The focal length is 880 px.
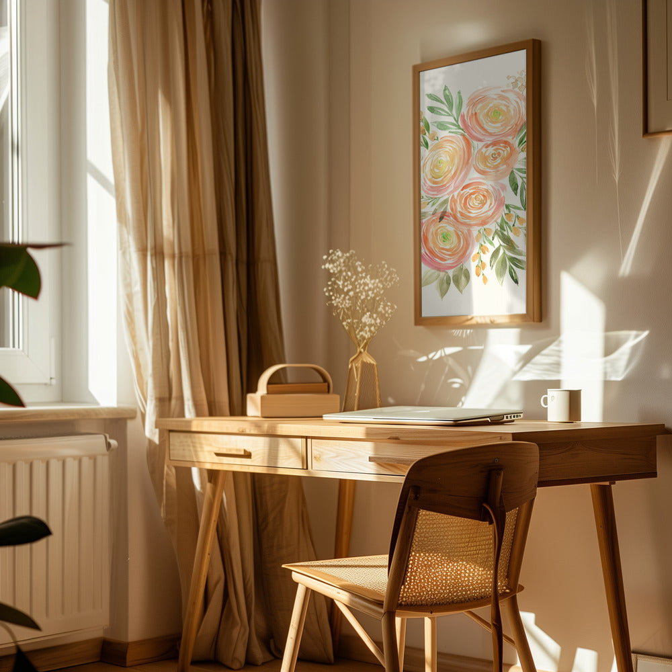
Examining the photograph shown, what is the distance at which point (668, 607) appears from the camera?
6.85 feet

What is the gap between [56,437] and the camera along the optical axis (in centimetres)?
239

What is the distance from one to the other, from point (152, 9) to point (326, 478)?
152 centimetres

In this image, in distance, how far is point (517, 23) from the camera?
2.40 meters

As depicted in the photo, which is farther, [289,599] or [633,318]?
[289,599]

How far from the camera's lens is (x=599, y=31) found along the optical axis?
225 cm

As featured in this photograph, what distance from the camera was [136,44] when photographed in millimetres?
2475

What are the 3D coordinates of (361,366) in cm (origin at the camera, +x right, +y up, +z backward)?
(7, -9, -248)

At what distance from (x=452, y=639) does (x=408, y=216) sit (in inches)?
48.3

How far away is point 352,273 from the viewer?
2666 mm

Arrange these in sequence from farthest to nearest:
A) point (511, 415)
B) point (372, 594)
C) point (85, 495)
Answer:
point (85, 495), point (511, 415), point (372, 594)

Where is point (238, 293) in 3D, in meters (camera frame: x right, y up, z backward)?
(-0.30, 0.13, -2.71)

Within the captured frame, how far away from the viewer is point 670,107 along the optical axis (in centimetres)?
211

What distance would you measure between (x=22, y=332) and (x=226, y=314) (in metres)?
0.60

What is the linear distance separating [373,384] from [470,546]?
941 millimetres

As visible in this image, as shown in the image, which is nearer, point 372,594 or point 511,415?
point 372,594

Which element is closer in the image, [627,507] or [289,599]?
[627,507]

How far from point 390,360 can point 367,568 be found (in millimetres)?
940

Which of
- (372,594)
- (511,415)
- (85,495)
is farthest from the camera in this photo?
(85,495)

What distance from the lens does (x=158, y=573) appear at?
2635 mm

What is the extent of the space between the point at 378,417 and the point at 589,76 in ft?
3.46

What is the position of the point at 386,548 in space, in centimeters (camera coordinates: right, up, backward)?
(15, -63, -260)

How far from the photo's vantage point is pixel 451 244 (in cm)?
249
